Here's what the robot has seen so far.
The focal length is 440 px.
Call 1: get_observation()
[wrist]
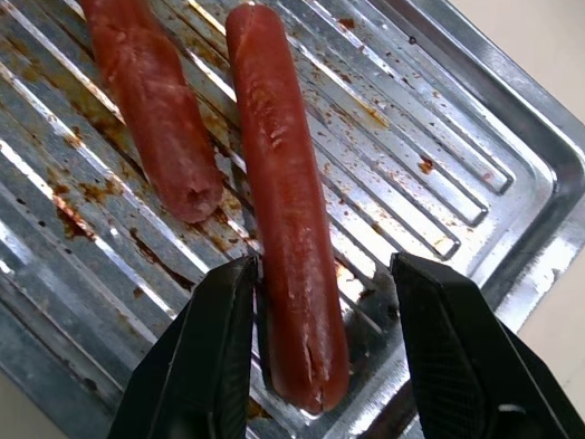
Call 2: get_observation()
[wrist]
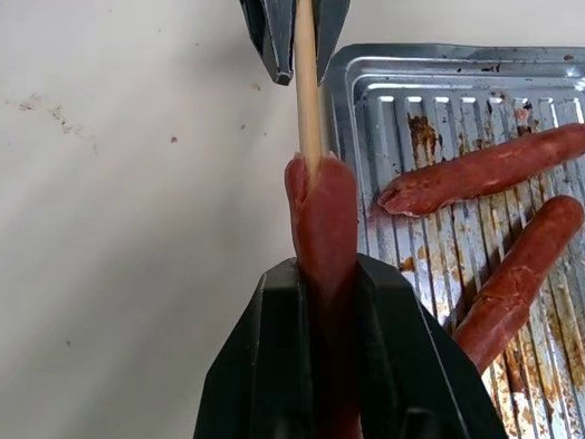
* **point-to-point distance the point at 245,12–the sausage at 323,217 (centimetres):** 6
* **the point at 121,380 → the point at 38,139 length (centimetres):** 10
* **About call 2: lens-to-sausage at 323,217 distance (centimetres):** 8
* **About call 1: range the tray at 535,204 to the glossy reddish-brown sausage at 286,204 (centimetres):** 8
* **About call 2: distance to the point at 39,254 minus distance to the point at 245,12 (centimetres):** 5
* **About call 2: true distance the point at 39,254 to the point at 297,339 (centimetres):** 13
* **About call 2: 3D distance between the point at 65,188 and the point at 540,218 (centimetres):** 19
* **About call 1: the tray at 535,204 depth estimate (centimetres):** 13
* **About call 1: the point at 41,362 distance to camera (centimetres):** 10
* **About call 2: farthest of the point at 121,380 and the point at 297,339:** point at 121,380
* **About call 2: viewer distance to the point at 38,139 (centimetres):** 17
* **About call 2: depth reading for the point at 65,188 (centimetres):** 17
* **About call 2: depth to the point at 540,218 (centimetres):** 17
